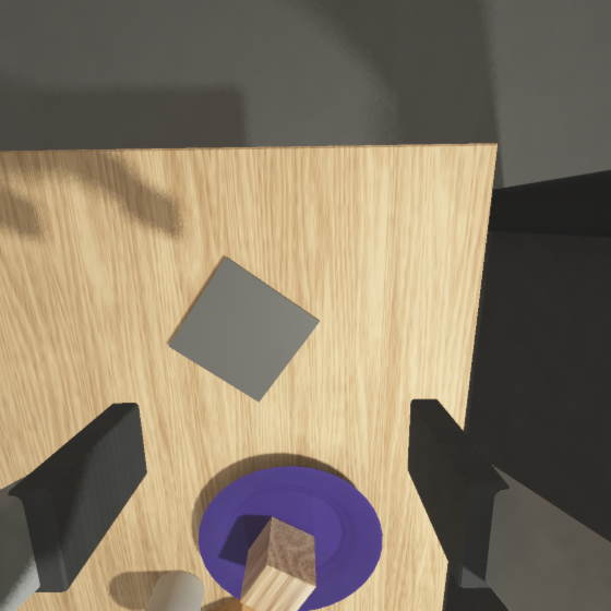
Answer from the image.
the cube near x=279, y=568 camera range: 11.0 in
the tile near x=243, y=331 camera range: 10.8 in
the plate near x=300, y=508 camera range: 12.6 in
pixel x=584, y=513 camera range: 23.1 in
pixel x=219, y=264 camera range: 10.4 in
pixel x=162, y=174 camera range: 9.8 in
